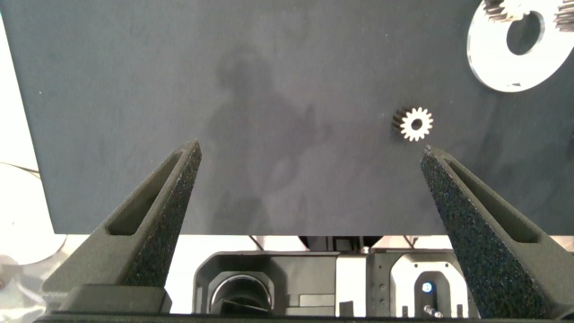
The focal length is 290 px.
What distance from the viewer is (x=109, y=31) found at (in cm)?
31.0

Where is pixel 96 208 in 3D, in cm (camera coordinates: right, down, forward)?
(-24.8, 6.2, 37.6)

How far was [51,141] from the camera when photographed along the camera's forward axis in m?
0.342

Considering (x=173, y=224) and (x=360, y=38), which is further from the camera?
(x=360, y=38)

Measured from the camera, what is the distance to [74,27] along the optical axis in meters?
0.305

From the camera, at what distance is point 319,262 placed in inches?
19.03

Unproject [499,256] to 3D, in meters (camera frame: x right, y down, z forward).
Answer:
(0.057, 0.026, 0.077)

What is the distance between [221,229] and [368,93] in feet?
0.874

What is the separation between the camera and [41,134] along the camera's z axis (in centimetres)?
33.8

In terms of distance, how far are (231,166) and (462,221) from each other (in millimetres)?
310

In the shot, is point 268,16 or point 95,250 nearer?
point 95,250

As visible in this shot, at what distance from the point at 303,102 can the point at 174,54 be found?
15.7cm

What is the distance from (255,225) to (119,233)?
0.338m

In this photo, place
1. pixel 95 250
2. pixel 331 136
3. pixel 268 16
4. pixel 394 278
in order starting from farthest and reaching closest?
pixel 394 278 > pixel 331 136 > pixel 268 16 > pixel 95 250

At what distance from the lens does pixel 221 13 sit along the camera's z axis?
1.033 feet

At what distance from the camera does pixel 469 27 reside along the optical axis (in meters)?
0.346

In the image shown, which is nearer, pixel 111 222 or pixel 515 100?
pixel 111 222

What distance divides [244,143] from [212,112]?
54 millimetres

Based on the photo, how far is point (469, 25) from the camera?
34.5 cm

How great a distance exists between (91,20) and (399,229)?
0.469 m

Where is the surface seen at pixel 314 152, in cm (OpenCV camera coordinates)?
(3.6, -1.1, 38.0)

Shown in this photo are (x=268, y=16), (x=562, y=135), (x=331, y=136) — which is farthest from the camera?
(x=562, y=135)

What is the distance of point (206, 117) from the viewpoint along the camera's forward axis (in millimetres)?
352
